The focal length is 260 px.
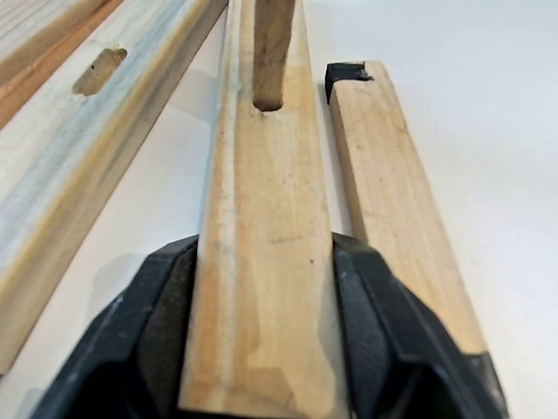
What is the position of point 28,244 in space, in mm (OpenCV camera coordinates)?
(-69, 6, 73)

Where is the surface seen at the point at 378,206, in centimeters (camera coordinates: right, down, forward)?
(3.5, -0.6, 9.0)

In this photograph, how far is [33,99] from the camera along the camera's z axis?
9.9 centimetres

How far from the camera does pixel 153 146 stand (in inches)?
4.71

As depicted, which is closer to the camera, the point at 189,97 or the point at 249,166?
the point at 249,166

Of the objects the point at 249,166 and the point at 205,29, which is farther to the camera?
the point at 205,29

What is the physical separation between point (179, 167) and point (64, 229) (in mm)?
47

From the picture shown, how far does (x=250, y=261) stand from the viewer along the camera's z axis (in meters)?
0.08

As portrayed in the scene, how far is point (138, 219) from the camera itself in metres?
0.10

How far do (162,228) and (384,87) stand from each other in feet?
0.36

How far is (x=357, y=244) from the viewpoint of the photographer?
3.20 inches

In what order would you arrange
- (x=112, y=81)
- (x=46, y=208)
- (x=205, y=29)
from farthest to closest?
(x=205, y=29) → (x=112, y=81) → (x=46, y=208)

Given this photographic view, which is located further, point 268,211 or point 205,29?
point 205,29

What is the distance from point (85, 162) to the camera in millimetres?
88

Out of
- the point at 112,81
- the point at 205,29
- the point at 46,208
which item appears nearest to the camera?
the point at 46,208

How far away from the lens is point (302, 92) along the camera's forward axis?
0.11 metres

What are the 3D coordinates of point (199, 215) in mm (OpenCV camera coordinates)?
(-30, -4, 104)

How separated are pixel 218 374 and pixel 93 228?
0.07 metres

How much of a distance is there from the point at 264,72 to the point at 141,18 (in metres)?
0.08

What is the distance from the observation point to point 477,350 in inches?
2.71

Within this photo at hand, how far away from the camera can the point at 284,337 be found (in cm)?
6.9

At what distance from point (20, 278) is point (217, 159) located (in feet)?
0.22

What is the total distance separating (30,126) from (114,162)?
0.094ft
